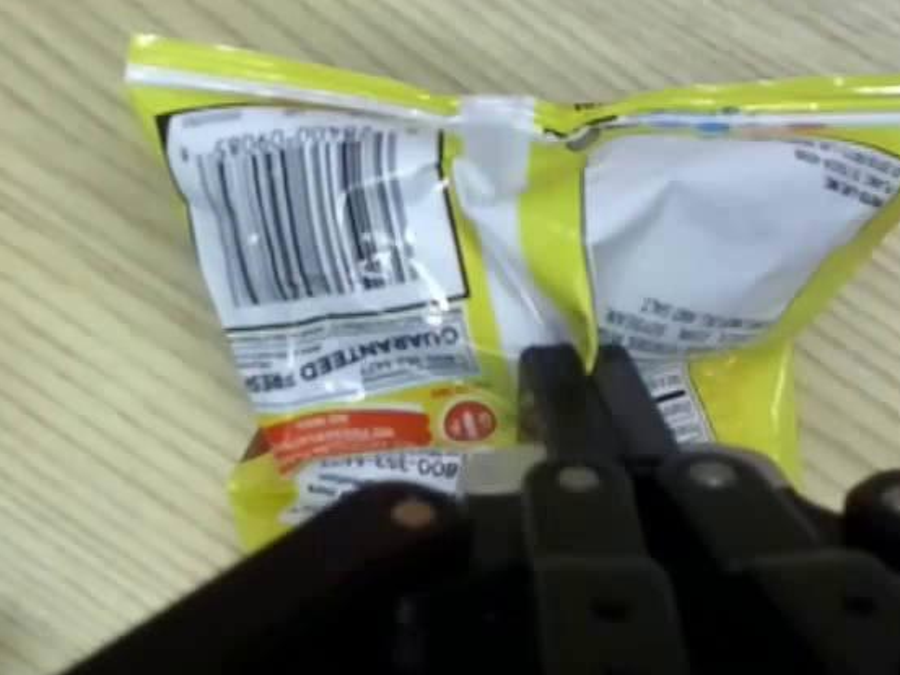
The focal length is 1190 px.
Is the barcode too wide for the robot's fingers, which open to 0.01 m?
Yes.
Which horizontal direction should the barcode be moved so that it is in the centre of the image, not off to one side?
Right.
